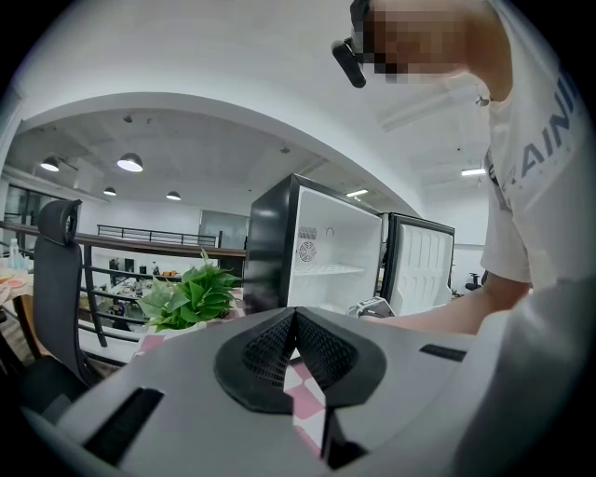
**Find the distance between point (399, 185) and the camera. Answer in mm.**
2330 millimeters.

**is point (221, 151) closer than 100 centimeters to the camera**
nope

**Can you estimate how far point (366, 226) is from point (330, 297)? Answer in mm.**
Looks like 368 millimeters.

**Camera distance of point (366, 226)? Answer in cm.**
Looks like 52.5 centimeters.

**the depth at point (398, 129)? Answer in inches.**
About 76.8 inches.

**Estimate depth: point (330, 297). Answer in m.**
Depth: 0.637 meters.

